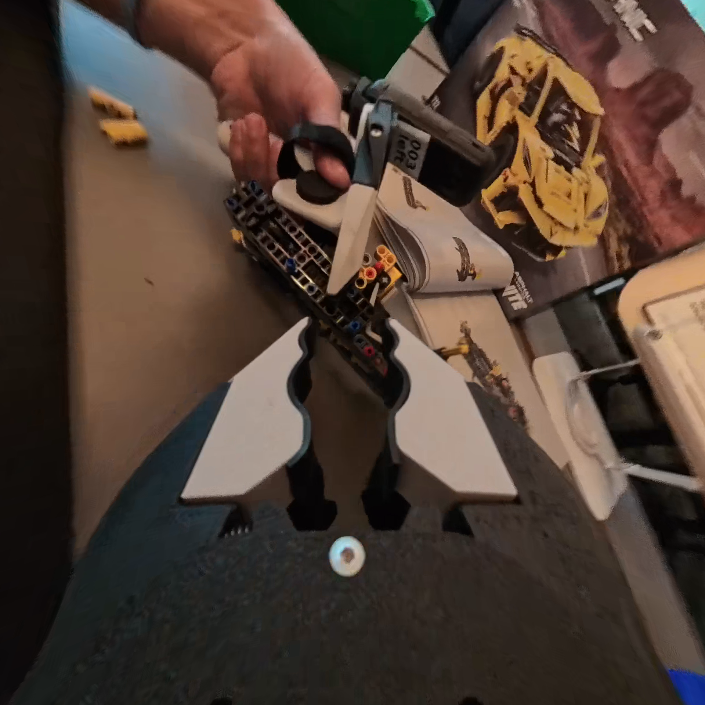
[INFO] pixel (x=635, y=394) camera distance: 206.9cm
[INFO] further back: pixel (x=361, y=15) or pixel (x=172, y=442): pixel (x=361, y=15)
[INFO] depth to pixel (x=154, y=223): 19.9cm
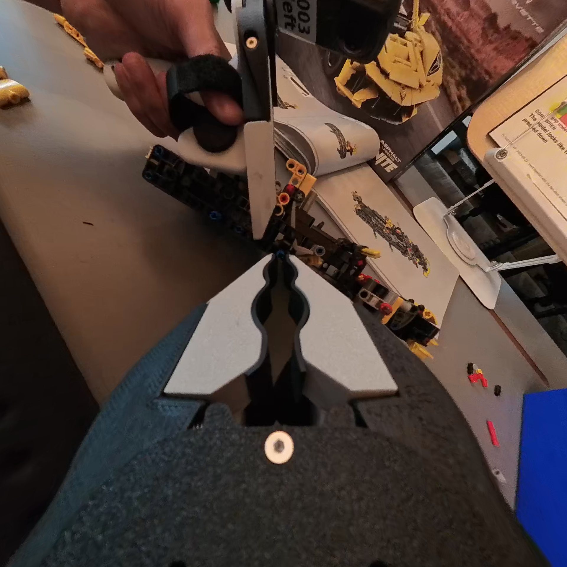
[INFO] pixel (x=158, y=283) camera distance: 16.8cm
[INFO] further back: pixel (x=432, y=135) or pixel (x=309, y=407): pixel (x=432, y=135)
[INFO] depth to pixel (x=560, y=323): 249.5cm
